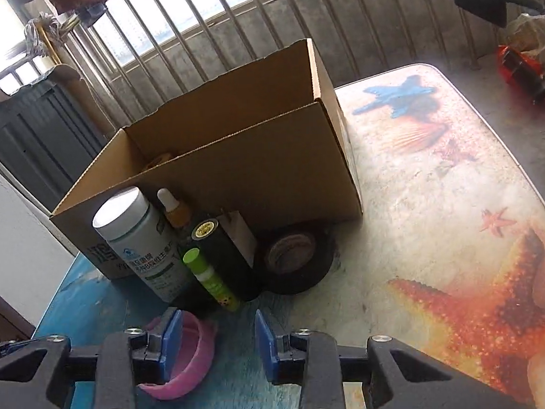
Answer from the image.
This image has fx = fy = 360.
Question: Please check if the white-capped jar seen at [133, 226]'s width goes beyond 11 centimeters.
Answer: Nope

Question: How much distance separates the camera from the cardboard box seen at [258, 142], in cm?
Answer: 26.1

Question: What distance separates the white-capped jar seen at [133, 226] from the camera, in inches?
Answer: 11.7

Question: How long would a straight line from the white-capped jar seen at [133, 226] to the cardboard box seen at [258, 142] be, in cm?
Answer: 12.4

